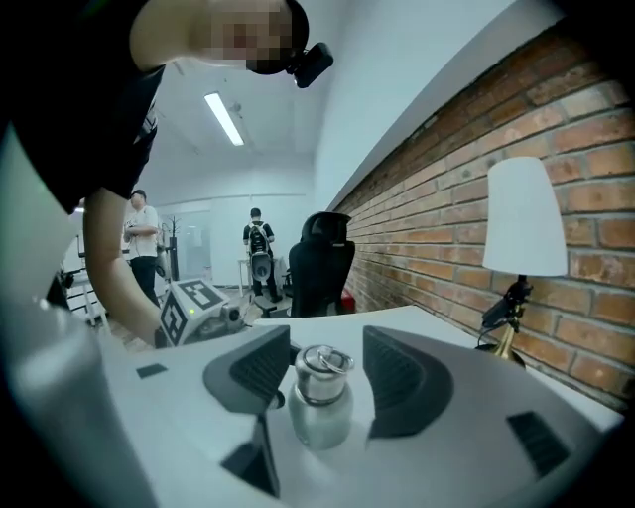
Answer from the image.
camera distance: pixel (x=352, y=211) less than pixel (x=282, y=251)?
Yes

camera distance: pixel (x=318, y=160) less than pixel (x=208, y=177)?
Yes

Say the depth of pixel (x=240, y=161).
The camera is 286 cm from pixel (x=240, y=161).

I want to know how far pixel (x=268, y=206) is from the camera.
Estimated at 306 cm.

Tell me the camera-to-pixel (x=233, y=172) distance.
Its depth is about 286 cm.

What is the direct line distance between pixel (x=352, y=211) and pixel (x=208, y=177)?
Around 354 cm.

